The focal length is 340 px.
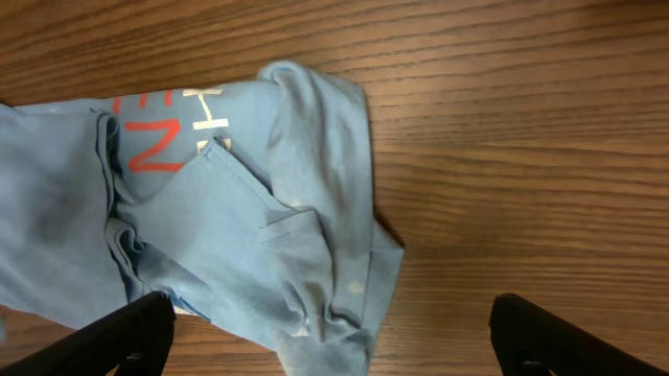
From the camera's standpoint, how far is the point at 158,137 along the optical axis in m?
0.27

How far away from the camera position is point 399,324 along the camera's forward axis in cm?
26.0

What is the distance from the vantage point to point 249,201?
23.4 centimetres

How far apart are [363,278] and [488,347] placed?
0.11m

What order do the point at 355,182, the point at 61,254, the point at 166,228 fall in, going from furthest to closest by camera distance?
the point at 61,254, the point at 166,228, the point at 355,182

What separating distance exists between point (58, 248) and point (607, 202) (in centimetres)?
41.9

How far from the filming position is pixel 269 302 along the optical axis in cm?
24.5

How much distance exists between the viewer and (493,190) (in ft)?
0.77

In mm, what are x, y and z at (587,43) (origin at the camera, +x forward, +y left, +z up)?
(211, -161, 90)

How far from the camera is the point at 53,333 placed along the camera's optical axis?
32.8cm

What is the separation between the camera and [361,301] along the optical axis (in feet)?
0.81

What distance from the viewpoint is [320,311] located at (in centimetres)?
23.0

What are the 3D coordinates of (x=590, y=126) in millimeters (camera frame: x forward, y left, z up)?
(217, -167, 39)

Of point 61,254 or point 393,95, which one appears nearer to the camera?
point 393,95

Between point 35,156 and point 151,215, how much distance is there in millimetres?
130

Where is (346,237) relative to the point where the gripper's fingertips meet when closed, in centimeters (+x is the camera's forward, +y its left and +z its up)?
(13.8, -1.0, 0.0)

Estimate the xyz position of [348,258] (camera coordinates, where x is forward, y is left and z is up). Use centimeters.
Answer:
(23.8, -1.2, -5.0)

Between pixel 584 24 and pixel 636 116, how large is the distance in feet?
0.22

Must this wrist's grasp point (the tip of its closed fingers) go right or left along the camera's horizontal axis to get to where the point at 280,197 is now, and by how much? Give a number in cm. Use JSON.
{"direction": "left", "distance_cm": 3.3}

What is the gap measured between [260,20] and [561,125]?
8.64 inches

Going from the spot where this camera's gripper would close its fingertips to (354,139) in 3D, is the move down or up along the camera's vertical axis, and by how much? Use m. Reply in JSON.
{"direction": "up", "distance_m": 0.068}

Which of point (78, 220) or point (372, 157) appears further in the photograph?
point (78, 220)

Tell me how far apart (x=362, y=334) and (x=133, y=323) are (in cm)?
20.1

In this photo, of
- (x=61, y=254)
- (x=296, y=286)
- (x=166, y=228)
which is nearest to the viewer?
(x=296, y=286)

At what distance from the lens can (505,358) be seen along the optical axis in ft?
0.29

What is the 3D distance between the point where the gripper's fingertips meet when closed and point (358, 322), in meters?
0.17

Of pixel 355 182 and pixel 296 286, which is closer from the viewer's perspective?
pixel 296 286
